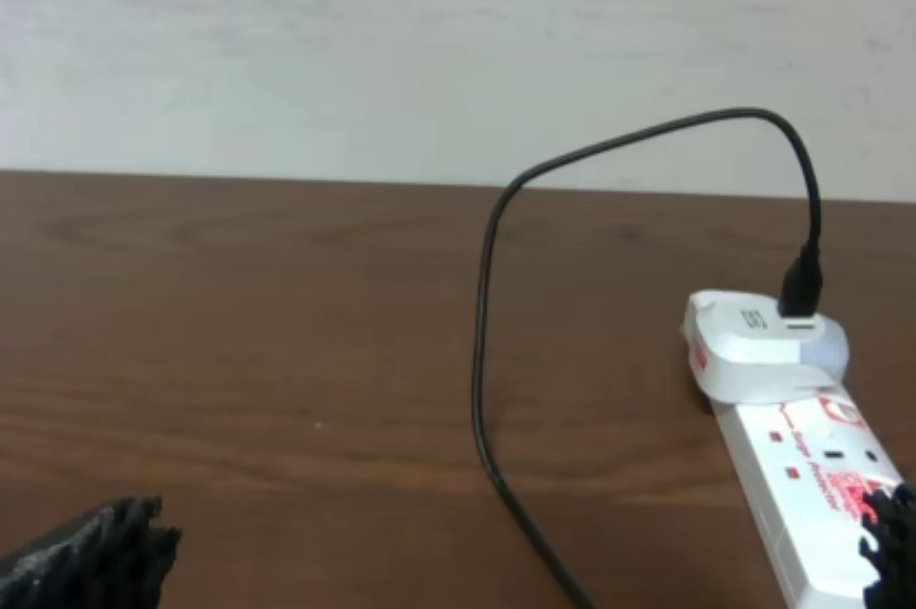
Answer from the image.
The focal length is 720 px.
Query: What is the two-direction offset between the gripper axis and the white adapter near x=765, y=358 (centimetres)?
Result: 12.2 centimetres right, 9.3 centimetres down
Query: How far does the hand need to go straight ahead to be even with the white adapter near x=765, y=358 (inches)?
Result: around 8.7 inches
